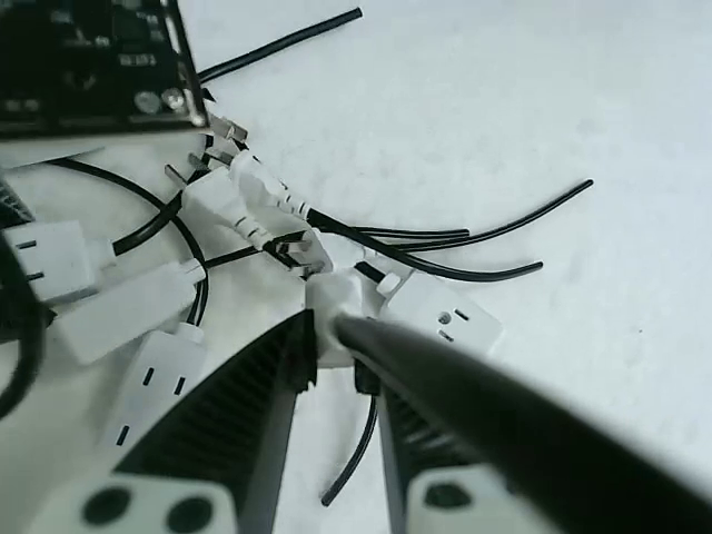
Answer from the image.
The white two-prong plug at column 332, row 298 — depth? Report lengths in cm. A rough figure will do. 13 centimetres
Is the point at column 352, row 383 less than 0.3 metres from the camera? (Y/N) Y
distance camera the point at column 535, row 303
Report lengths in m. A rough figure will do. 0.25 metres
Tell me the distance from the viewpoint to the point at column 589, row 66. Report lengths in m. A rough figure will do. 0.30 metres
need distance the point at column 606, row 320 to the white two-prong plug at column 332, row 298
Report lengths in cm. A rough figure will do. 18 centimetres
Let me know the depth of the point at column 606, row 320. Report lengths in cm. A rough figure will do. 25 centimetres
